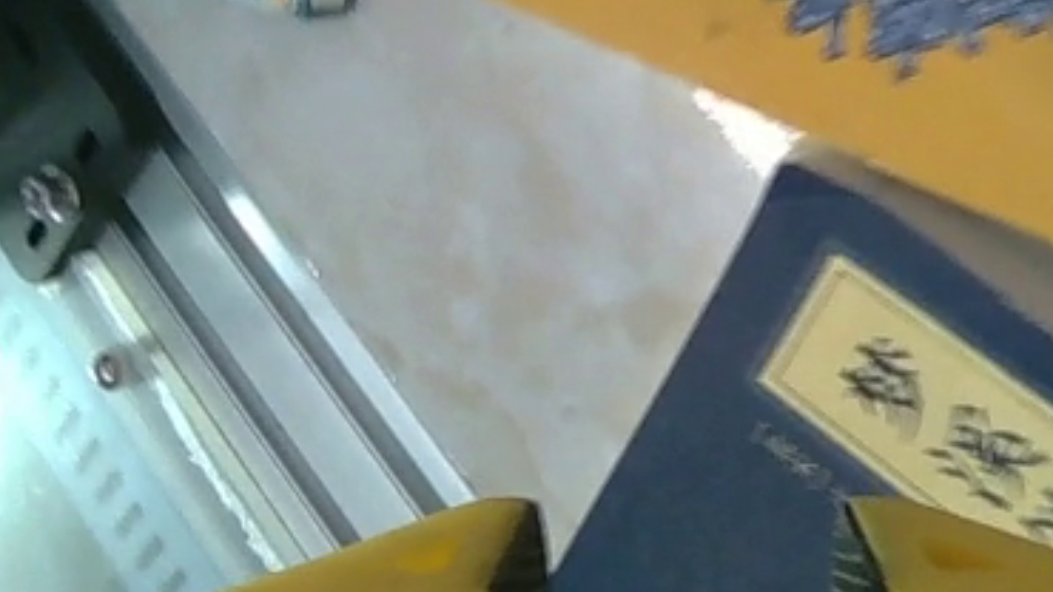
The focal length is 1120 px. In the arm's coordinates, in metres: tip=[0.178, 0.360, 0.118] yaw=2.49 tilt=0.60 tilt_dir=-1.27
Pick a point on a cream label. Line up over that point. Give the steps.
Cream label: pixel (1028, 434)
Spot straight below the gripper: (977, 297)
Gap right in the picture ≈ 0.009 m
Gap up in the picture ≈ -0.021 m
Picture right, in the arm's axes = (cos(yaw), sin(yaw)) = (cos(2.49), sin(2.49)) = (-0.795, 0.606)
Picture up, in the arm's axes = (-sin(yaw), cos(yaw)) = (-0.606, -0.795)
Move = gap right × picture right + gap up × picture up = 0.009 × (-0.795, 0.606) + (-0.021) × (-0.606, -0.795) = (0.006, 0.022) m
New position = tip + move = (0.178, 0.360) + (0.006, 0.022) = (0.184, 0.382) m
Length of the move = √(0.006² + 0.022²) = 0.023 m
Lined up to begin with (within 0.02 m)? 0.023 ≥ 0.02, so no
